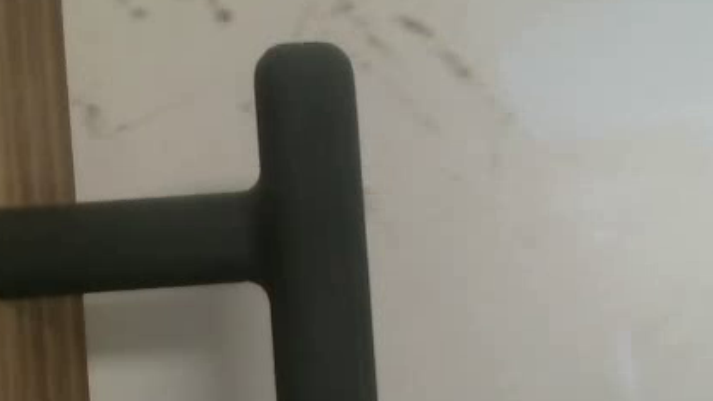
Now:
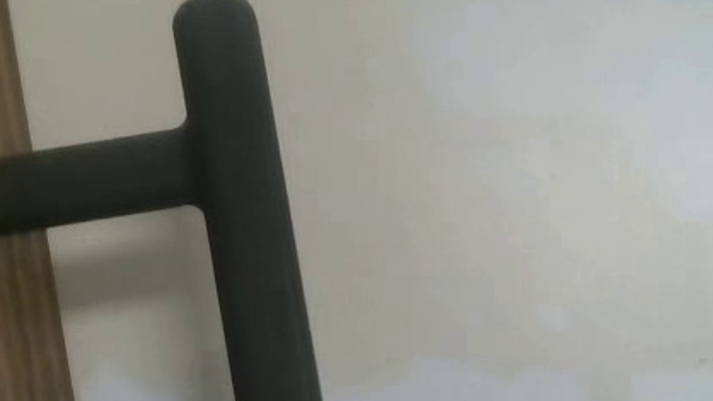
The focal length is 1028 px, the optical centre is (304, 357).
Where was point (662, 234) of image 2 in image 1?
out of view
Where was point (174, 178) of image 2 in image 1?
moved
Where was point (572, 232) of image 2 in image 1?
out of view
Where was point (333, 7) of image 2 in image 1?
out of view
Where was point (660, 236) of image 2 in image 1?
out of view
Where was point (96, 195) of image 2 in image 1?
moved
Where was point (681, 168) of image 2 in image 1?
out of view
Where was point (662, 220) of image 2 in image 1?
out of view
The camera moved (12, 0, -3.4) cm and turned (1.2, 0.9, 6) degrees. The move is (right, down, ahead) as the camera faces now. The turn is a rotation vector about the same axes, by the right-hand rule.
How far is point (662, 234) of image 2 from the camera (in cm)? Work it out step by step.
Match in image 1: out of view, so can't triangulate
Estimated depth ≈ 24.3 cm
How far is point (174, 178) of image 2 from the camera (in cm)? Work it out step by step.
Match in image 1: it moved, so can't triangulate
Estimated depth ≈ 17.5 cm
